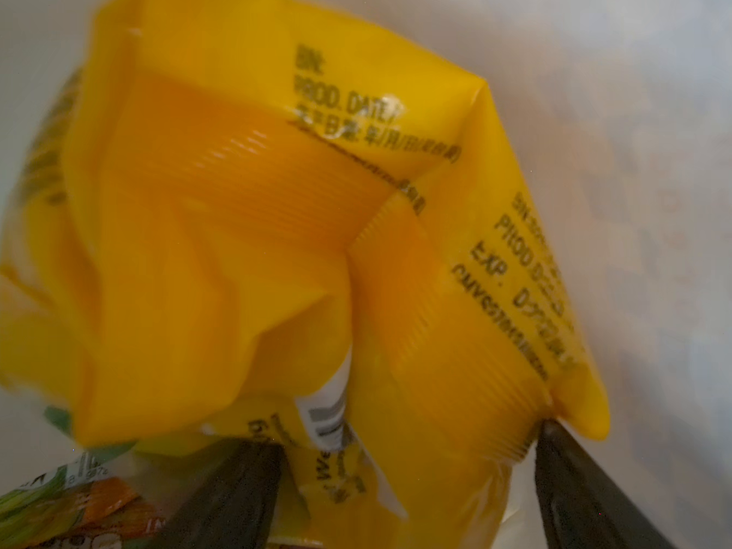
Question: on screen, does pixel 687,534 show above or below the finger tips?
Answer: Below

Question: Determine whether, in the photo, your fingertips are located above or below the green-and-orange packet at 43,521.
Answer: Above

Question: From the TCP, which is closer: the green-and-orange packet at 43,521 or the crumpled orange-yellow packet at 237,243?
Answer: The crumpled orange-yellow packet

